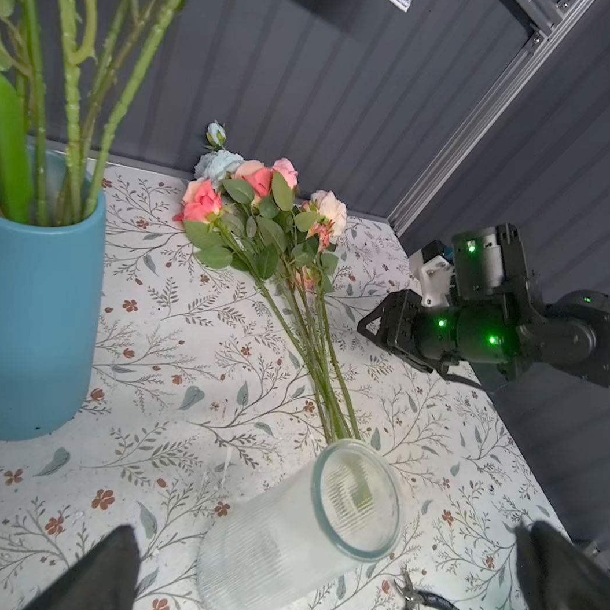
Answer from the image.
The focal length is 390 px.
If a conveyor moved the blue vase sideways until it reached the gripper, would it carry the blue vase right or left in the camera image?

right

To slide the blue vase toward the centre of the photo, which side of it should I push, left or right?

left

